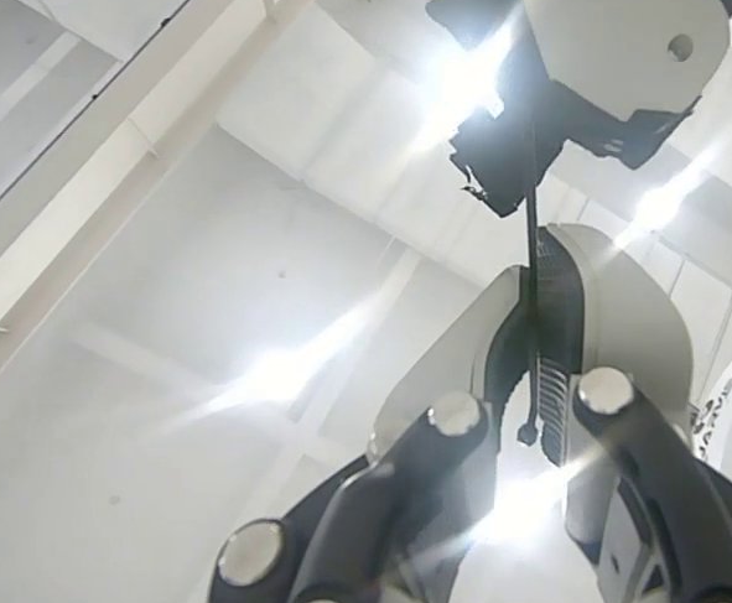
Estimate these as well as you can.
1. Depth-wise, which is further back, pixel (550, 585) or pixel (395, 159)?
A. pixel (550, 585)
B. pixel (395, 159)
B
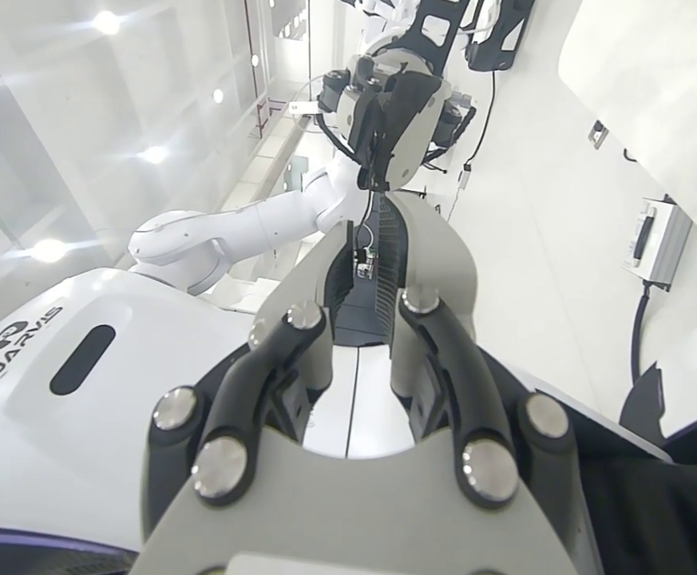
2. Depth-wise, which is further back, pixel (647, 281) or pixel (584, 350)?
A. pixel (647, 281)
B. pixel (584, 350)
B
